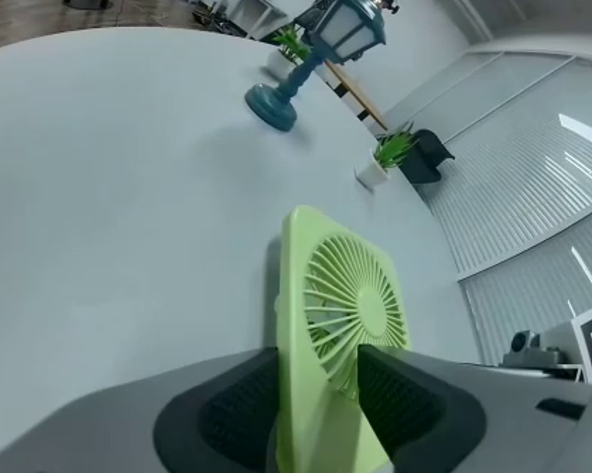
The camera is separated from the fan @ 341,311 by 111 mm.
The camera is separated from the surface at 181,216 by 124 mm.
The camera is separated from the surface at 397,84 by 2725 mm.
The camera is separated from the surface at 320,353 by 97 mm.
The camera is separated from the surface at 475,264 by 649 mm.
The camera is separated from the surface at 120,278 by 87 mm.
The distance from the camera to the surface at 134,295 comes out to 88 mm.
